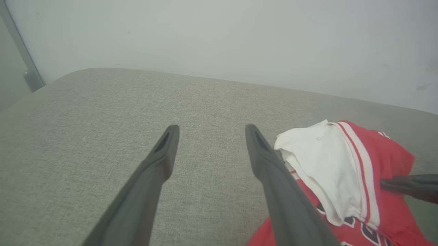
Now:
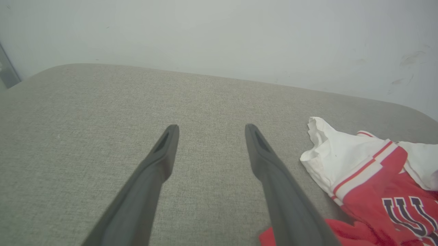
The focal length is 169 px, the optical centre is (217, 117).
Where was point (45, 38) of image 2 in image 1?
[68, 43]
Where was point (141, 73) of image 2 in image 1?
[160, 77]
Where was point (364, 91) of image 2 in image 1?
[385, 97]
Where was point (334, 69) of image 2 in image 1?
[354, 73]
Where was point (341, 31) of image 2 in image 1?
[362, 35]
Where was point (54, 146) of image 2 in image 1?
[80, 148]
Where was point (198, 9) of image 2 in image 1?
[216, 14]
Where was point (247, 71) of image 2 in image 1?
[263, 75]
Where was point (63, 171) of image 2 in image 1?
[89, 173]
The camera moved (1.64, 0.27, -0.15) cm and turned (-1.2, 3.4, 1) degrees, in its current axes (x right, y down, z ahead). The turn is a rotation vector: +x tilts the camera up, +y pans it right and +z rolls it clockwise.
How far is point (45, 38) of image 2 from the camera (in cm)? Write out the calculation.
Match in image 1: (68, 43)
Lens distortion: too large to triangulate
Depth ≈ 51.1 cm
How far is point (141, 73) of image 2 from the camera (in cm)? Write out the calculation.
Match in image 1: (160, 77)
Lens distortion: small
Corrected for the turn = (160, 77) rotated by (1.2, -3.4, -1) degrees = (148, 73)
Parallax in x = 148 - 141 = 7 px, too small to triangulate
Depth ≈ 38.8 cm
